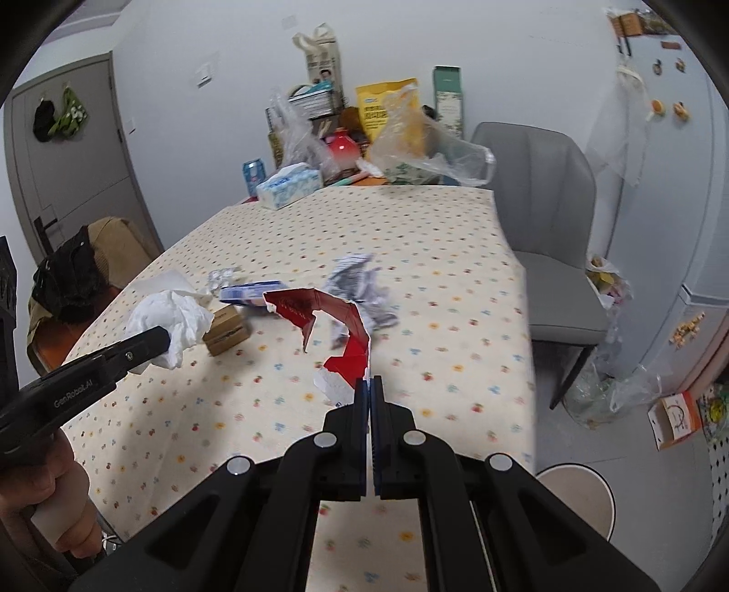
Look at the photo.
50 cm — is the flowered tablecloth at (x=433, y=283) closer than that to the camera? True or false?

true

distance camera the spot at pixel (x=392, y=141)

Estimated at 41.1 cm.

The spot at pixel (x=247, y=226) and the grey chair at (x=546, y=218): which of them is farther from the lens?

It would be the grey chair at (x=546, y=218).

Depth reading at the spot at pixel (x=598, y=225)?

It's 84.1 cm away.

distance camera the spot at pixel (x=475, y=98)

70.7 cm, roughly.

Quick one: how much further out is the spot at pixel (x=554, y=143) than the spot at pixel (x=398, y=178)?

The spot at pixel (x=554, y=143) is farther by 13.2 cm.

